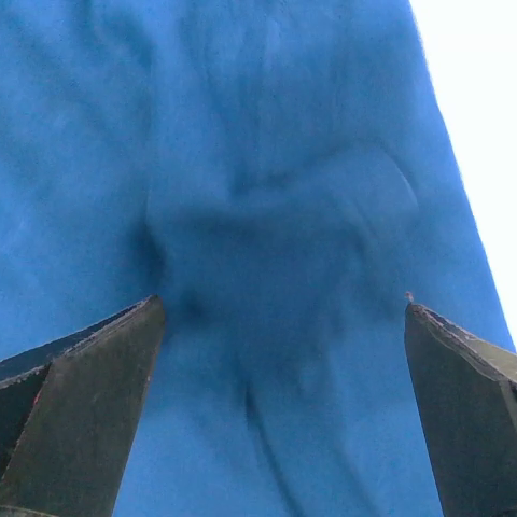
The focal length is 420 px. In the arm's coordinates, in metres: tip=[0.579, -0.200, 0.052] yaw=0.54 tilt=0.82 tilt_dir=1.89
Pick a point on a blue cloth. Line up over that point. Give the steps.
Blue cloth: at (241, 161)
Where the gripper would land: (273, 302)
Gap right in the image: about -0.013 m
Gap up in the image: about 0.054 m
Image right, in the arm's axes = (cos(yaw), sin(yaw)) = (cos(0.54), sin(0.54)) = (0.858, 0.514)
Image up, in the arm's axes = (-sin(yaw), cos(yaw)) = (-0.514, 0.858)
Move = gap right * image right + gap up * image up = -0.013 * (0.858, 0.514) + 0.054 * (-0.514, 0.858) = (-0.039, 0.040) m
New position = tip + move = (0.579, -0.200) + (-0.039, 0.040) = (0.540, -0.160) m
Length of the move = sqrt((-0.039)^2 + 0.040^2) = 0.056 m
Already lined up (within 0.02 m)? 0.056 >= 0.02, so no
